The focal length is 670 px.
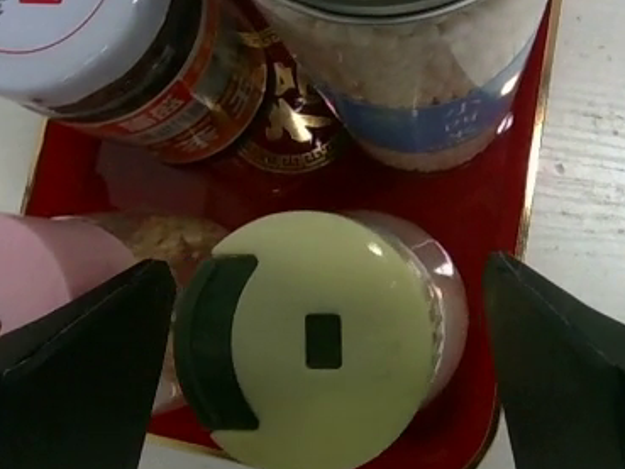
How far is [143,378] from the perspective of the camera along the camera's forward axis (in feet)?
0.437

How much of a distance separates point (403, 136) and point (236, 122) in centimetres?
7.8

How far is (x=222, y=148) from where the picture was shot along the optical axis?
0.783 feet

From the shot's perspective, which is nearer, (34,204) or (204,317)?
(204,317)

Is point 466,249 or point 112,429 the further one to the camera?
point 466,249

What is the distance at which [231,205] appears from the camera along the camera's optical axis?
0.777 ft

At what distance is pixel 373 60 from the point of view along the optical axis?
10.7cm

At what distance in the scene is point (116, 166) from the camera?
0.811ft

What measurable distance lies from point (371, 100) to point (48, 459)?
0.084 metres

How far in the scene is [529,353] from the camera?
11.3 centimetres

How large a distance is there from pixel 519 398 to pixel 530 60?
0.406 ft

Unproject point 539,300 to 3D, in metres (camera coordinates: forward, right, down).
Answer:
(0.109, 0.037, 0.011)

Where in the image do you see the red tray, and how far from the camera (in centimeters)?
(510,180), 20.9 centimeters

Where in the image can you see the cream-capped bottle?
[320, 341]

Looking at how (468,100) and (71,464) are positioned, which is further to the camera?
(468,100)

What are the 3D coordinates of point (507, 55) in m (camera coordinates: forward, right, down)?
(0.121, 0.036, -0.034)

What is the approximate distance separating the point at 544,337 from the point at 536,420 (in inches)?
0.64

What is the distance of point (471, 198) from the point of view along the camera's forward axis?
21.8 centimetres

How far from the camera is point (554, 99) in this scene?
21.8cm
